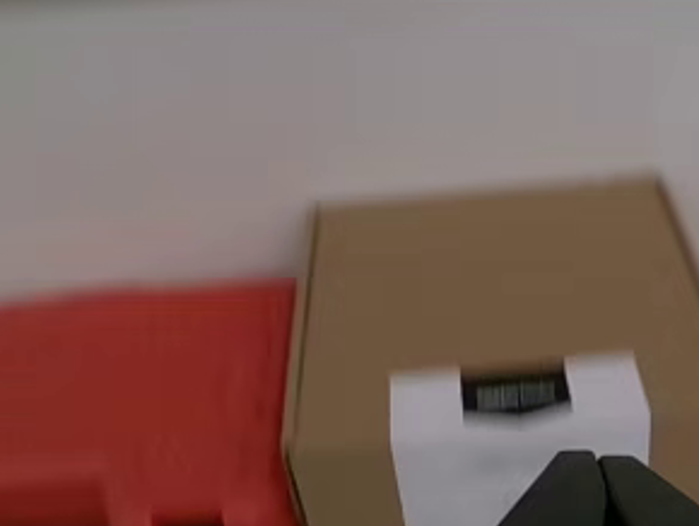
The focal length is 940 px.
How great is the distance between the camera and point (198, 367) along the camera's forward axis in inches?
21.89

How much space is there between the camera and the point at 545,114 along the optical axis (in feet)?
1.838

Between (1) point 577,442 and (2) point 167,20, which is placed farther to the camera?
(2) point 167,20

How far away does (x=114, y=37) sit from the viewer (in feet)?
1.802

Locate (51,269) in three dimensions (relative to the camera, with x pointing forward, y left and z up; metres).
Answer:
(0.646, 0.189, -0.005)

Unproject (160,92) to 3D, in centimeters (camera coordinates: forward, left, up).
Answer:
(56.8, 10.5, 9.6)

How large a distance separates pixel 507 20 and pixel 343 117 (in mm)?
113

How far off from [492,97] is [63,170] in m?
0.261

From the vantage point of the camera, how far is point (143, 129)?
583 mm

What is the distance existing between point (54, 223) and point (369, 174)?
0.200 metres

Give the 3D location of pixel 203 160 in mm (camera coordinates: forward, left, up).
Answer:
(593, 85, 61)

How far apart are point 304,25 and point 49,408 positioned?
255 millimetres

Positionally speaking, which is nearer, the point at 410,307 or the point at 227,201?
the point at 410,307

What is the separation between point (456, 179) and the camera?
1.941 ft

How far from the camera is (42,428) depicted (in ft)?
1.761

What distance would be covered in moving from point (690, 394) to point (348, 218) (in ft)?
0.809

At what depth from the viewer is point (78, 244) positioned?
63.4 cm

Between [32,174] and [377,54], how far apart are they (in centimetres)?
22.3

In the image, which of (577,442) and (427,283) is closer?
(577,442)

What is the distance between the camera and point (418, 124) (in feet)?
1.869

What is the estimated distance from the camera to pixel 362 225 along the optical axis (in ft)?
1.898
